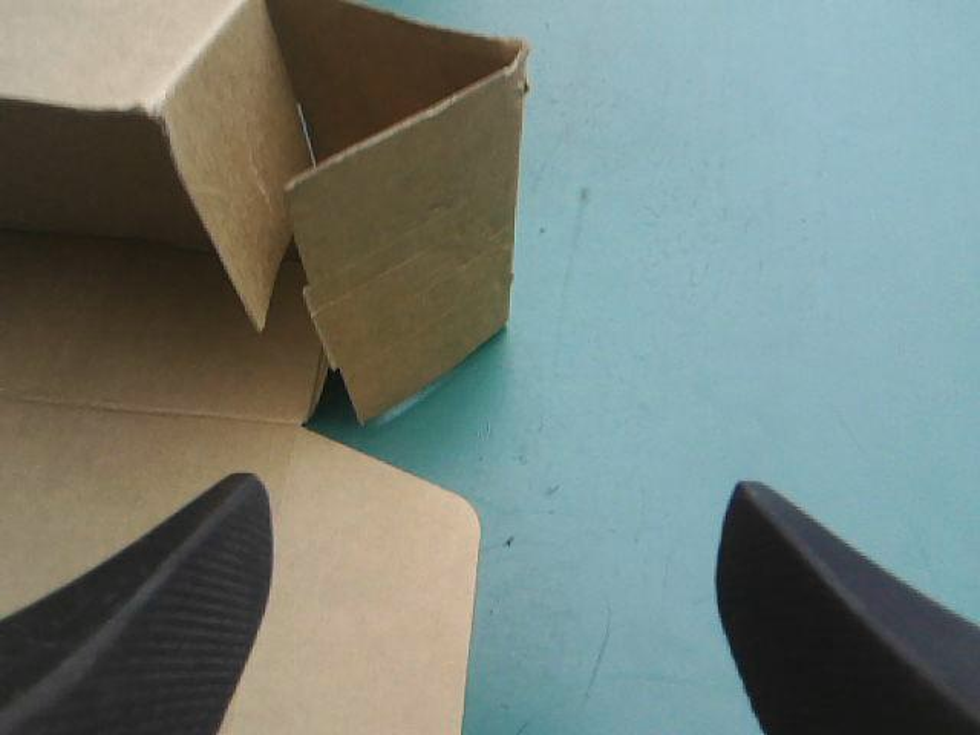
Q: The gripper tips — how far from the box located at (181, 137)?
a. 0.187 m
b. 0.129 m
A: a.
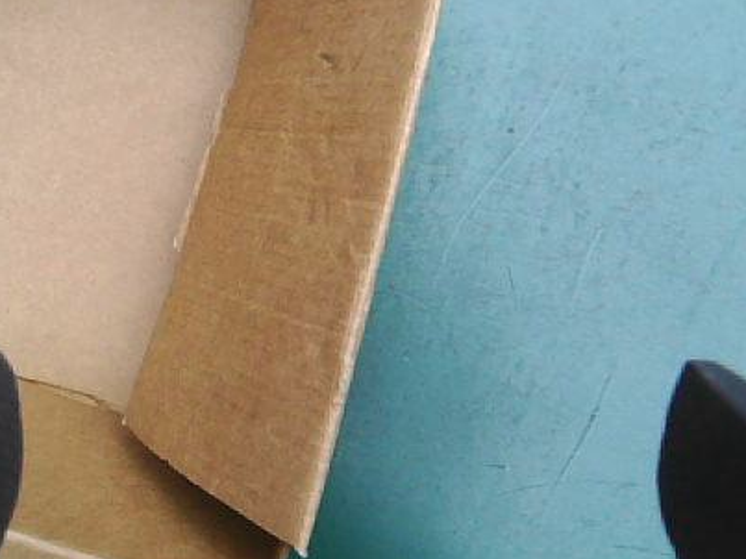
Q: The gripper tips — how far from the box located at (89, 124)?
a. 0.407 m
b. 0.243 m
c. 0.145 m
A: b.
